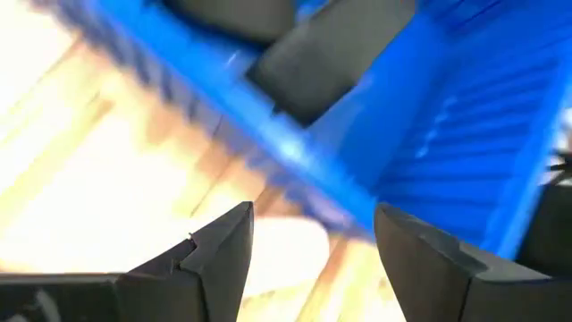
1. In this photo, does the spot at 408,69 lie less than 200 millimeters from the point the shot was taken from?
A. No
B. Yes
A. No
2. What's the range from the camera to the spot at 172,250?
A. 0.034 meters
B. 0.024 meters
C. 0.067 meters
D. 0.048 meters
C. 0.067 meters
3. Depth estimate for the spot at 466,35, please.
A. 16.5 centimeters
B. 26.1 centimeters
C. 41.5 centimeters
C. 41.5 centimeters
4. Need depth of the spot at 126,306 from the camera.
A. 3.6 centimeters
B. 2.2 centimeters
A. 3.6 centimeters
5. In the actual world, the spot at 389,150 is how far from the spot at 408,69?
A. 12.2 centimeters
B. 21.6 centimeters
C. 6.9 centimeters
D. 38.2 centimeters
A. 12.2 centimeters
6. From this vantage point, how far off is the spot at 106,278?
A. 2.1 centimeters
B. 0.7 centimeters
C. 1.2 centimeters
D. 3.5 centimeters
D. 3.5 centimeters
